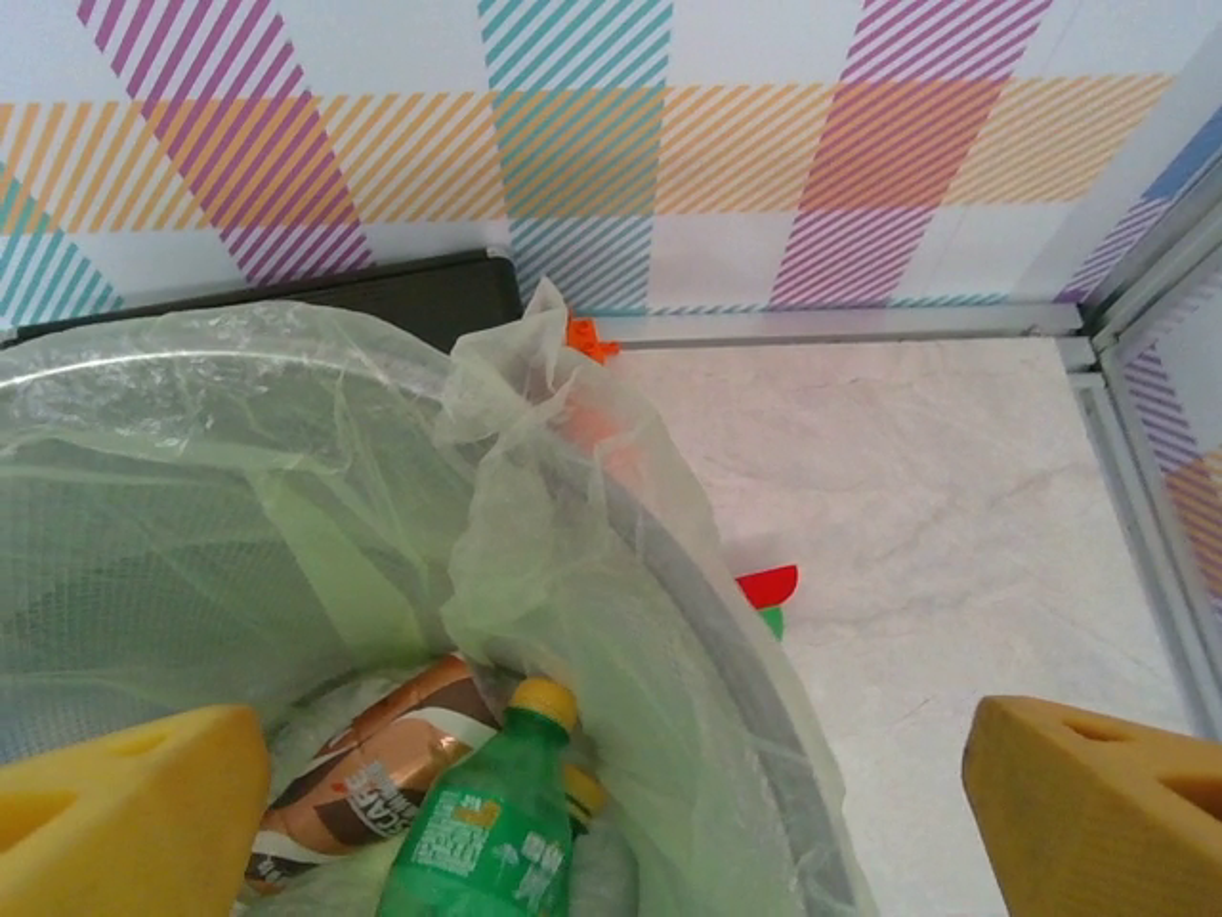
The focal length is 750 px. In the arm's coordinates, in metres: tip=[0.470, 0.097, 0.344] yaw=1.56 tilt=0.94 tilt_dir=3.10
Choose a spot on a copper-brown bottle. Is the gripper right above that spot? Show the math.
Copper-brown bottle: pixel (365, 774)
Going straight down, the gripper lands at: (589, 825)
Error right in the picture ≈ -0.101 m
Error up in the picture ≈ 0.020 m
Picture right, in the arm's axes = (cos(yaw), sin(yaw)) = (cos(1.56), sin(1.56)) = (0.011, 1.000)
Picture up, in the arm's axes = (-sin(yaw), cos(yaw)) = (-1.000, 0.011)
Move = error right · picture right + error up · picture up = -0.101 · (0.011, 1.000) + 0.020 · (-1.000, 0.011) = (-0.021, -0.101) m
Target = tip + move = (0.470, 0.097) + (-0.021, -0.101) = (0.449, -0.004) m
Length of the move = √((-0.021)² + (-0.101)²) = 0.103 m
Lined up (within 0.02 m)? 0.103 ≥ 0.02, so no
